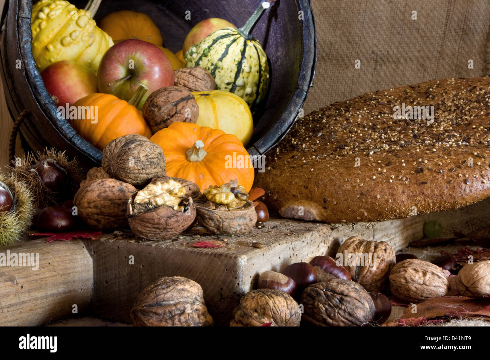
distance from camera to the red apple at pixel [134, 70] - 58 centimeters.
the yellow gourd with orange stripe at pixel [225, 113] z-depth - 58 centimeters.
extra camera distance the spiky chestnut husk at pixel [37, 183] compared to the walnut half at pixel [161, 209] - 9 centimeters.
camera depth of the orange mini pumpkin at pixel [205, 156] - 54 centimeters.
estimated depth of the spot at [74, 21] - 60 centimeters.
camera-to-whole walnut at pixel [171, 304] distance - 41 centimeters.
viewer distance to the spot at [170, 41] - 75 centimeters.
